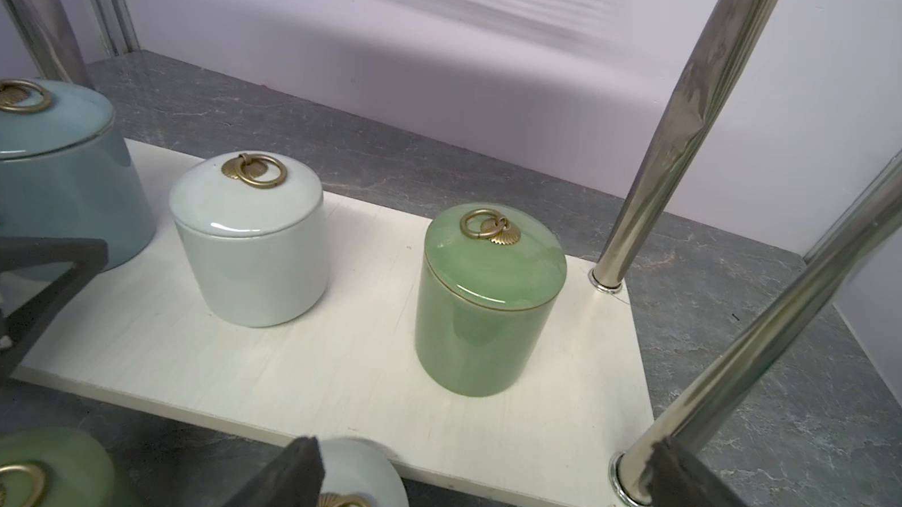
With the gripper as reference, the white glossy ceramic canister at <247, 198> sits to the left.
Only counting the approach direction, the white glossy ceramic canister at <247, 198> is forward of the fingertip plane by 127mm.
The olive green tea canister at <495, 257> appears at a camera distance of 197mm.
The tool-frame vertical offset from the gripper line to the white glossy ceramic canister at <247, 198> comes out to 18mm up.
